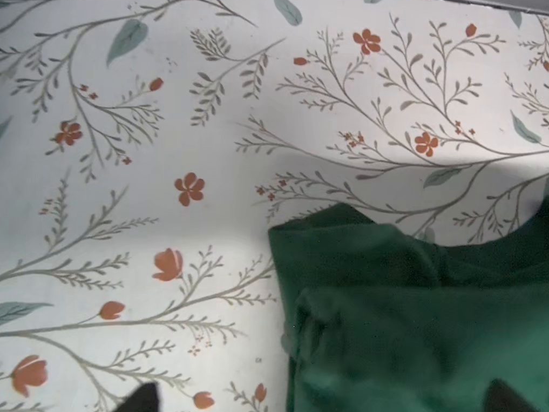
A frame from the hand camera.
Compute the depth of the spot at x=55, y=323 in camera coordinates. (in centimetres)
19.2 centimetres

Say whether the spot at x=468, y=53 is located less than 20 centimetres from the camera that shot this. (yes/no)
no

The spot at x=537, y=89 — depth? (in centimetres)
23.4 centimetres

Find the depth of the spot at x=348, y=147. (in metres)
0.218 metres

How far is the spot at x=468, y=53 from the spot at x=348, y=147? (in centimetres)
11.4 centimetres

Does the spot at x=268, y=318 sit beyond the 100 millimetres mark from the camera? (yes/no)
yes

